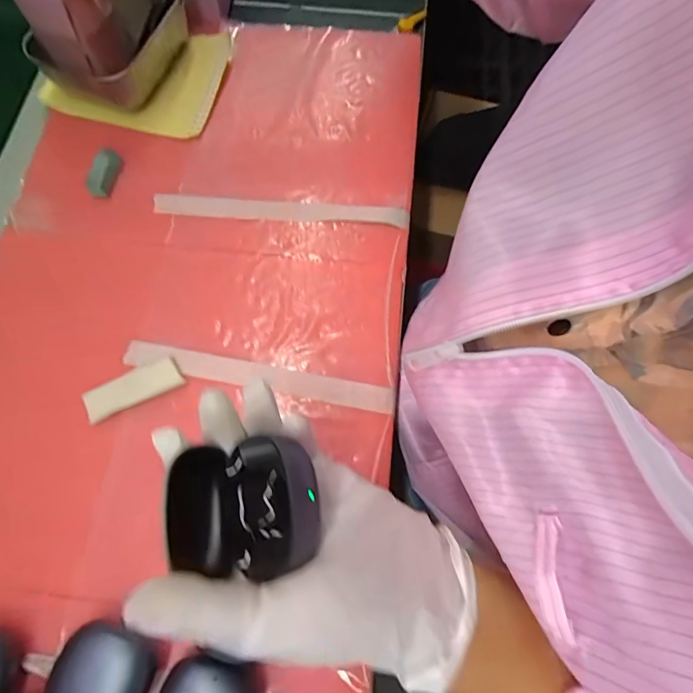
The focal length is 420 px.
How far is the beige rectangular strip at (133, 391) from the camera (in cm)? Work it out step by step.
Edge pixels: (85, 409), (178, 368)
Physical size ≈ 7.6 cm
Apparent size = √((178 - 85)² + (409 - 368)²) = 102 px
Distance = focal length × physical size / apparent size = 420 × 7.6 / 102 = 31.3 cm
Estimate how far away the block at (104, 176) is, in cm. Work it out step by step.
Edge pixels: (113, 149), (94, 197)
Physical size ≈ 4.4 cm
Apparent size = √((113 - 94)² + (197 - 149)²) = 52 px
Distance = focal length × physical size / apparent size = 420 × 4.4 / 52 = 35.5 cm
